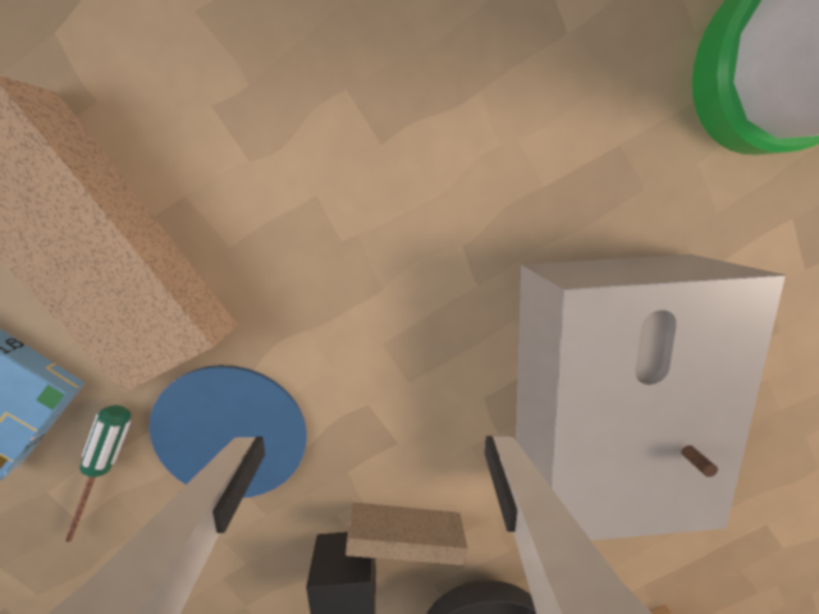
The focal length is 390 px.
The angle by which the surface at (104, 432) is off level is 7°.
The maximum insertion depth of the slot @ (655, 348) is 5 millimetres.
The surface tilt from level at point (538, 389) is 90°.
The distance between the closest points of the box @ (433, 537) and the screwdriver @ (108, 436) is 151 millimetres.
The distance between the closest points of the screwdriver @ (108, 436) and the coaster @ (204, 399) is 10 millimetres.
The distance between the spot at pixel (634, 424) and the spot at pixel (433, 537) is 147 millimetres.
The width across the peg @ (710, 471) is 7 millimetres.
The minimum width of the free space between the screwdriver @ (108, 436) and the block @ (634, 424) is 242 millimetres.
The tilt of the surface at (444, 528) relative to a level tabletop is 90°.
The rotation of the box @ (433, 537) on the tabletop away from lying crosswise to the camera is 10°.
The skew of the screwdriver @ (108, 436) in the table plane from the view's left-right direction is 62°.
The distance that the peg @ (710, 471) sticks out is 15 millimetres.
